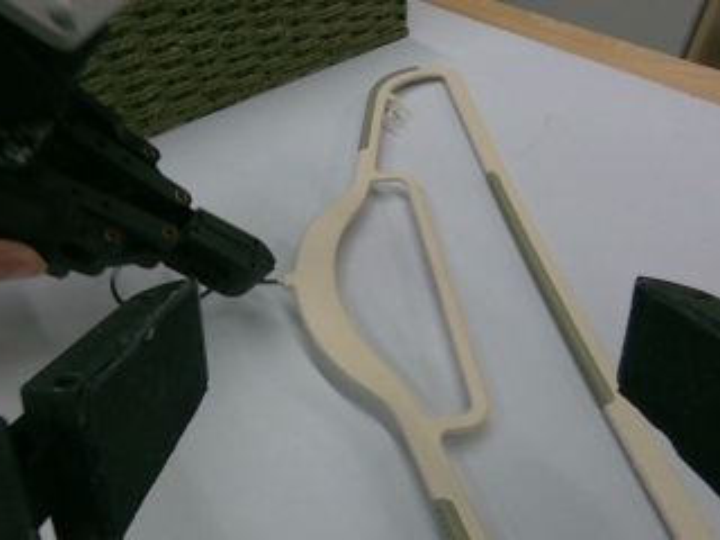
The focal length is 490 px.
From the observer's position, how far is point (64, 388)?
0.062 m

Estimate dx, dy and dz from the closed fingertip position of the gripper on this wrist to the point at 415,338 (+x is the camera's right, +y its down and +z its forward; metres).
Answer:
(0.014, 0.024, 0.102)

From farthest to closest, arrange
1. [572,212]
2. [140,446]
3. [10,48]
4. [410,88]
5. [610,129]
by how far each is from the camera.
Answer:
[410,88] > [610,129] > [572,212] > [10,48] > [140,446]

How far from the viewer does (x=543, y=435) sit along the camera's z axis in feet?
0.593

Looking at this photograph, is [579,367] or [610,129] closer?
[579,367]

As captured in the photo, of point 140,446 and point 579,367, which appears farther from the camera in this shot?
point 579,367

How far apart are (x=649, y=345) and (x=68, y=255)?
6.89 inches

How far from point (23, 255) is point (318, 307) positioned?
0.115 metres

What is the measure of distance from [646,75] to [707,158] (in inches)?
5.84

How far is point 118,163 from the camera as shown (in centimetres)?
18.3

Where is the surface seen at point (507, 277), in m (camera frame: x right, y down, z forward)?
(0.071, 0.004, 0.235)

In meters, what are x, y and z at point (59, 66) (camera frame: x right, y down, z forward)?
(-0.086, -0.059, 0.141)

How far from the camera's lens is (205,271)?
0.207m

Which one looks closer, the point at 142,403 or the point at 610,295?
the point at 142,403

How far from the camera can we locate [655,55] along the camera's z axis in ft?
1.377

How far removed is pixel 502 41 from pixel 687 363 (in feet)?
1.299

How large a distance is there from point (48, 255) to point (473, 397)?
0.162 meters

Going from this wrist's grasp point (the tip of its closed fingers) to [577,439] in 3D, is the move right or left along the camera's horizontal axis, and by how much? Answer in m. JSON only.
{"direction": "right", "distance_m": 0.070}

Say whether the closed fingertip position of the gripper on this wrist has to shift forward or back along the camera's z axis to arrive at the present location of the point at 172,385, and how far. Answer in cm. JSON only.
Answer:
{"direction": "back", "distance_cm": 3.1}

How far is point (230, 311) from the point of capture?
9.18 inches

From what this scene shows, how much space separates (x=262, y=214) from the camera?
27.9 centimetres

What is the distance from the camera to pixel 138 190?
0.622 ft

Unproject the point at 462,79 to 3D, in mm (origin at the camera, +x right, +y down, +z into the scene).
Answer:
(78, -145, 370)

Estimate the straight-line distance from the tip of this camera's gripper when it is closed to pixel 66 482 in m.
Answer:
0.072

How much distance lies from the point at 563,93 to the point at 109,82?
1.004 ft

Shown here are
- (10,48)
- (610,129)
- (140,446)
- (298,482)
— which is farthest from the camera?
(610,129)

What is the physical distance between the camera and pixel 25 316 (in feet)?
0.791
